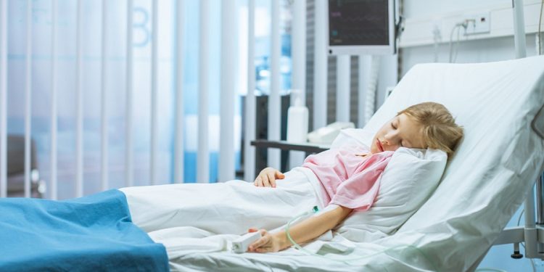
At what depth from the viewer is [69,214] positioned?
4.17ft

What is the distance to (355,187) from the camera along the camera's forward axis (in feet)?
4.79

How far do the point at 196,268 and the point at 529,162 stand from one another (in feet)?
2.83

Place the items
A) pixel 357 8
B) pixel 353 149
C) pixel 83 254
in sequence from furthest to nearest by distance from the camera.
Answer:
pixel 357 8, pixel 353 149, pixel 83 254

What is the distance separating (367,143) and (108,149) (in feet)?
4.38

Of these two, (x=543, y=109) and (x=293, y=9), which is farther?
(x=293, y=9)

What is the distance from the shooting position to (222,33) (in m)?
2.64

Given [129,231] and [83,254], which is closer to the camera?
[83,254]

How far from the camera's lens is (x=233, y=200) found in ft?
4.74

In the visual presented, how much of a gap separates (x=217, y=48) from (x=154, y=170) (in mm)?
664

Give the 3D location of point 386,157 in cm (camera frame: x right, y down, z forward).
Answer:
(32, 6, 152)

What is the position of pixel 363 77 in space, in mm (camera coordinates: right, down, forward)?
(473, -302, 2865)

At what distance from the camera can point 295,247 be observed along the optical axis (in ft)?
4.24

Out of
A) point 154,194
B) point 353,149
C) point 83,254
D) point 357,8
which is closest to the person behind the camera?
point 83,254

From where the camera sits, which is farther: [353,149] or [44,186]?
[44,186]

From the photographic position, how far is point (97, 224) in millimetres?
1264

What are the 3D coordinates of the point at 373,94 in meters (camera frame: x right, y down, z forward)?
(0.46, -0.19, 2.51)

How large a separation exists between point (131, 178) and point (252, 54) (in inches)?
32.3

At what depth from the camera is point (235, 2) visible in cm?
265

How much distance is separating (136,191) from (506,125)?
3.19 feet

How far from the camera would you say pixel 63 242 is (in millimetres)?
1082

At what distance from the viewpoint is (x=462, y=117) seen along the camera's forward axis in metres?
1.61

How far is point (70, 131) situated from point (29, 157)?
217mm
